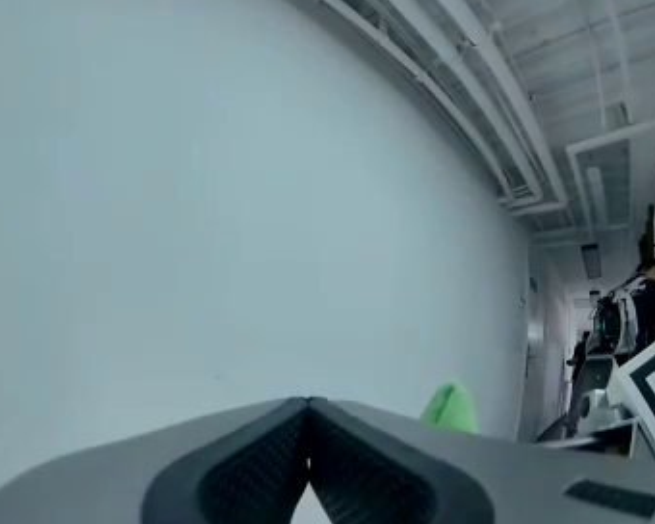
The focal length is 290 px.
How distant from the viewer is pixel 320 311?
0.936 m

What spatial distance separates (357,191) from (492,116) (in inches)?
46.53

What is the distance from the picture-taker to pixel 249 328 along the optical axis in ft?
2.514

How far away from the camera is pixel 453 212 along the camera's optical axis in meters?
1.718

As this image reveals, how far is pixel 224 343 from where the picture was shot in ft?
2.340

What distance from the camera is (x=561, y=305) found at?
4.046m

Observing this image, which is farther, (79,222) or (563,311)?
(563,311)

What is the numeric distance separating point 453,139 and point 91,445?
242.0 centimetres

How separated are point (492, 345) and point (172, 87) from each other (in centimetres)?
233.0

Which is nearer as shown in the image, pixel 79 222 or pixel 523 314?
pixel 79 222

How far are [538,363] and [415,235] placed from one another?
9.538ft

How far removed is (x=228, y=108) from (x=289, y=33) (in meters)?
0.549

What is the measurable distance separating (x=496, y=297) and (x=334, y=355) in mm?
1679

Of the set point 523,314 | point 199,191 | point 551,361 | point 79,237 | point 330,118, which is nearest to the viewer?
point 79,237

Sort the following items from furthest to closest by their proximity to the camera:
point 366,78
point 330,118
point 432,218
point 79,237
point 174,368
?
point 432,218 > point 366,78 > point 330,118 > point 174,368 > point 79,237

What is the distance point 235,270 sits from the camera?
76.2 cm

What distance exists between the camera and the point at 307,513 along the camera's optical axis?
0.788m

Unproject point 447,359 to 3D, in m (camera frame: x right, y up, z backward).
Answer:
(0.641, -0.513, -1.455)

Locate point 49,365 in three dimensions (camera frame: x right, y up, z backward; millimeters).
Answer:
(-580, -223, -437)

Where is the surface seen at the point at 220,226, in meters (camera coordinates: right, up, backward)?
(-0.289, 0.097, -0.749)

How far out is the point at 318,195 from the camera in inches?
39.21

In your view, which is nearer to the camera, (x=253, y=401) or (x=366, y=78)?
(x=253, y=401)

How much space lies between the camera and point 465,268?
5.669ft
